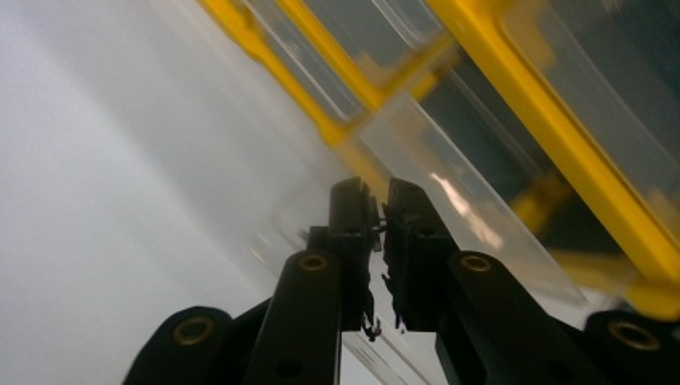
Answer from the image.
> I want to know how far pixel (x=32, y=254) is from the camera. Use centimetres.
approx. 27cm
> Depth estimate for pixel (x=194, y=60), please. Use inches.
approx. 12in
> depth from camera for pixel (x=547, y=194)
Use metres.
approx. 0.23m
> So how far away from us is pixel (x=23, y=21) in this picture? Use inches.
approx. 11in
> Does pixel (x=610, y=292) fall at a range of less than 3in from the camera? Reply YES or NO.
NO
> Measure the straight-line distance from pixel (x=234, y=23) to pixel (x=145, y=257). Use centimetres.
approx. 21cm
